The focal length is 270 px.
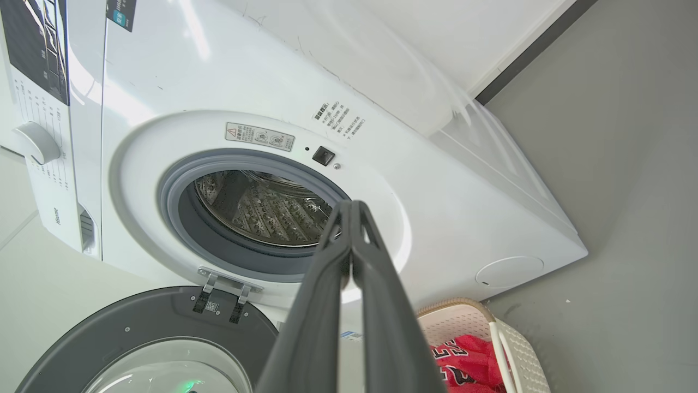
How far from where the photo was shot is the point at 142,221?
0.46 meters

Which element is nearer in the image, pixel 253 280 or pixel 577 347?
pixel 577 347

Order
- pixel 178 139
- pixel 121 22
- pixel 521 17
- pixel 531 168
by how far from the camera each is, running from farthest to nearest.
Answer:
1. pixel 521 17
2. pixel 531 168
3. pixel 178 139
4. pixel 121 22

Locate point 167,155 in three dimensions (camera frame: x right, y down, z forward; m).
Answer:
(-0.238, -0.050, 0.353)

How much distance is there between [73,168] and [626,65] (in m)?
1.01

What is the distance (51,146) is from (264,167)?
0.28 m

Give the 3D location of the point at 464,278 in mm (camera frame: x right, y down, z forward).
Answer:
(216, 155, 485)

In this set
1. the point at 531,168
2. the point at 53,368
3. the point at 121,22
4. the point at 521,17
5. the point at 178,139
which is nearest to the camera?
the point at 121,22

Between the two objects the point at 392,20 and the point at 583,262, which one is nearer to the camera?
the point at 583,262

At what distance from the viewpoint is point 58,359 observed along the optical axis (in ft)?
1.29

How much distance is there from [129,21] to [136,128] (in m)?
0.12

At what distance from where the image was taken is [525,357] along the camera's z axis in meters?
0.40

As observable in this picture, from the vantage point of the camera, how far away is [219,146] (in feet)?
1.11

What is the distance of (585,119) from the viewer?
56.1cm

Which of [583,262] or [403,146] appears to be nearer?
[403,146]

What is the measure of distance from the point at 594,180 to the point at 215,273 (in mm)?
783

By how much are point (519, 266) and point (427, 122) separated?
1.036 feet

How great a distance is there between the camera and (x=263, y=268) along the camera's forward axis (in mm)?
576

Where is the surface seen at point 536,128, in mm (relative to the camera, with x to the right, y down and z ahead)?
(479, -163, 662)

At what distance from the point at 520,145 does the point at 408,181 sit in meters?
0.53

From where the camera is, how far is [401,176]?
32.9 centimetres

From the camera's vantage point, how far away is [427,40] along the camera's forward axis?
75.7 centimetres

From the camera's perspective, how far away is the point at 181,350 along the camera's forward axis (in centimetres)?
48.9
